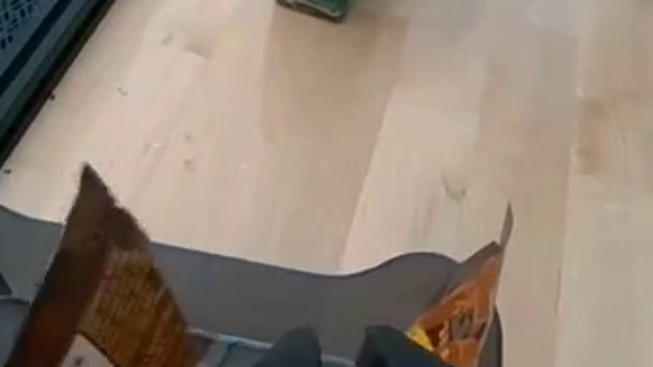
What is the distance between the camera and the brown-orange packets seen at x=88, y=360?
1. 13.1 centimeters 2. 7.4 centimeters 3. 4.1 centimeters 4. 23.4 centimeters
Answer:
1
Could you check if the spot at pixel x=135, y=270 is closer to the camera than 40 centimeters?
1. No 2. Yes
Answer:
2
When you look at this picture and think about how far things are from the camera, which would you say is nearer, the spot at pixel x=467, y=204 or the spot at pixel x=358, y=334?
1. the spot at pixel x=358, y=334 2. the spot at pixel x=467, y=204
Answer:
1
